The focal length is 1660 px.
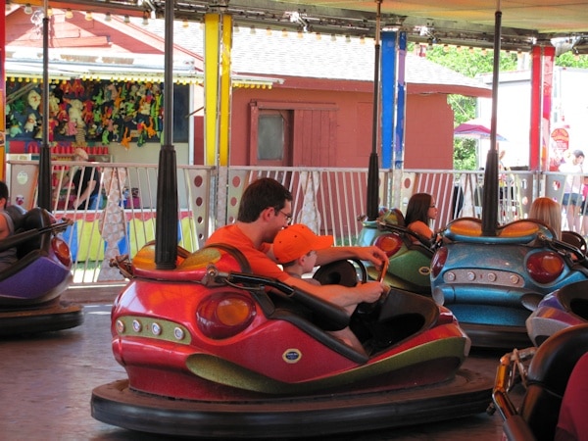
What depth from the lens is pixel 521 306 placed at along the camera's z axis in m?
7.09

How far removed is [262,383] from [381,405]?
37cm

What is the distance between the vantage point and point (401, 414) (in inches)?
197

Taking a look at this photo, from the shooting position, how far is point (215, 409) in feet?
15.4

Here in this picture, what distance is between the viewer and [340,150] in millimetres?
19761

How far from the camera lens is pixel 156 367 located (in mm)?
4909

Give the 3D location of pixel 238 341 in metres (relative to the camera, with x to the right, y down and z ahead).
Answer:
(-0.16, 0.35, 4.80)

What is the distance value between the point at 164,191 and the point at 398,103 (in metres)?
7.55

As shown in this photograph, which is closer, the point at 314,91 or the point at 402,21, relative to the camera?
the point at 402,21

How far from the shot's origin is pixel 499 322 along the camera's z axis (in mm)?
7214

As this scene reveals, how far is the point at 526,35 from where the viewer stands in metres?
13.9

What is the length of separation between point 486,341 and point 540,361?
161 inches

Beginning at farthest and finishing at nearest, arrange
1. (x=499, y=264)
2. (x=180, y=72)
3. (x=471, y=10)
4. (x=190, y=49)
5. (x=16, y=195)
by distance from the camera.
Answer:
(x=190, y=49)
(x=180, y=72)
(x=471, y=10)
(x=16, y=195)
(x=499, y=264)

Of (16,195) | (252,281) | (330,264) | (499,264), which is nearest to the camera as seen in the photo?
(252,281)

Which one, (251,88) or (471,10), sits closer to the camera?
(471,10)

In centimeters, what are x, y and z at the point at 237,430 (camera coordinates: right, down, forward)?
(-16, 59, 465)

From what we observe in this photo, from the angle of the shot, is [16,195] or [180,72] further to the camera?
[180,72]

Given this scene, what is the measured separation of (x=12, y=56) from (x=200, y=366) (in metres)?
10.4

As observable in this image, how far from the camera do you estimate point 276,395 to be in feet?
16.1

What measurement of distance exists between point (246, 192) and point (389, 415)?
34.9 inches

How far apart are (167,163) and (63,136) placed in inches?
463

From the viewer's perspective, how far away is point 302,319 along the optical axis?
16.1 feet

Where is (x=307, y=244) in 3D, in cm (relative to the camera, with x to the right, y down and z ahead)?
(4, 7, 512)
